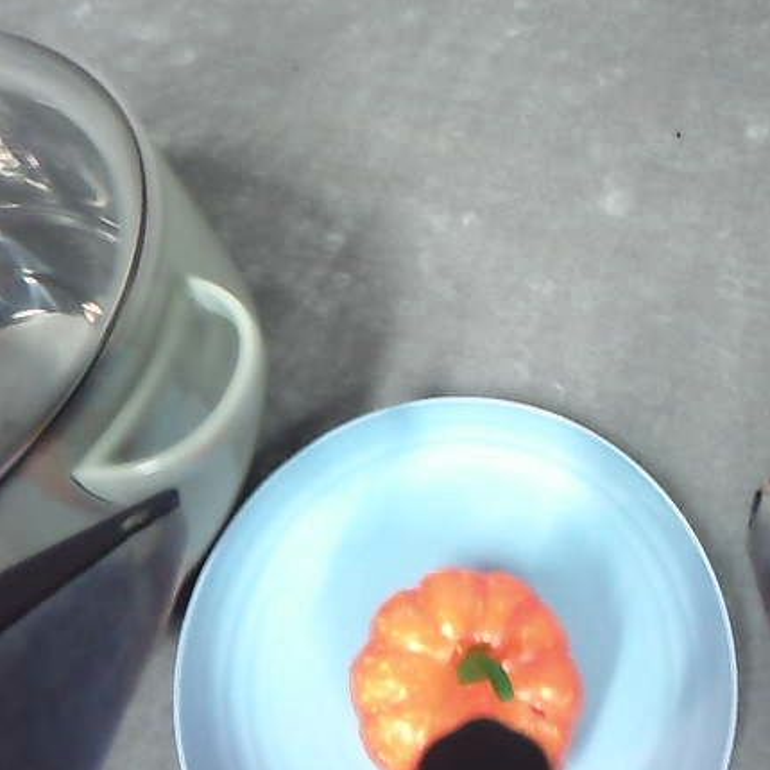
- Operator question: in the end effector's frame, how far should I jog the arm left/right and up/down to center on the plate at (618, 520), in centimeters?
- Move 6.1 cm right and 10.9 cm down.
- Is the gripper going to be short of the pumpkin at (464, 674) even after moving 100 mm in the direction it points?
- no
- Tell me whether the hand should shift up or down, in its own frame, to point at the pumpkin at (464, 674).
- The gripper should go down.
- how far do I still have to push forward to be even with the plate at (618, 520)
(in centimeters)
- 16.8 cm from the fingertips.
